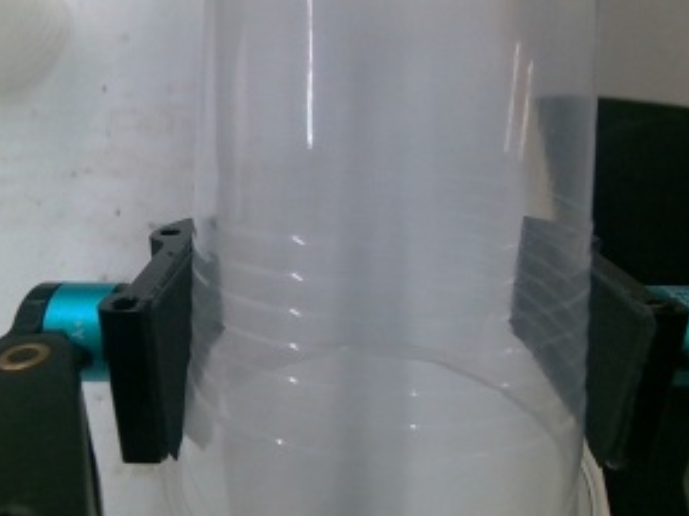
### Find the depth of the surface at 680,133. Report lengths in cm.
The camera sees the surface at 680,133 at a depth of 37.1 centimeters.

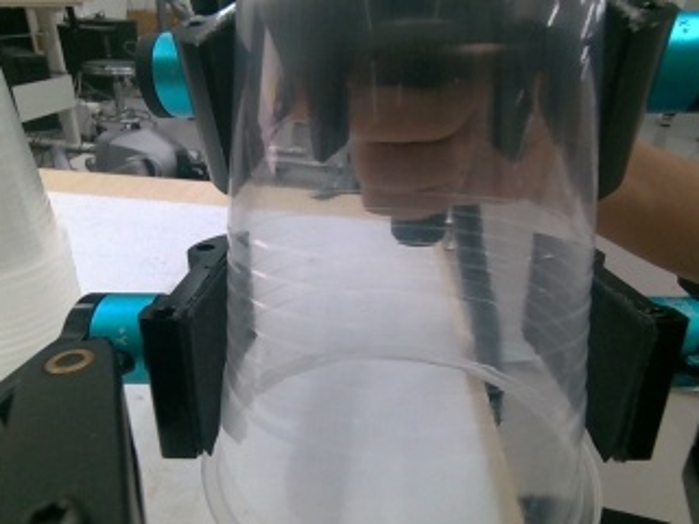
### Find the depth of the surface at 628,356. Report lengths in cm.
The camera sees the surface at 628,356 at a depth of 8.4 centimeters.

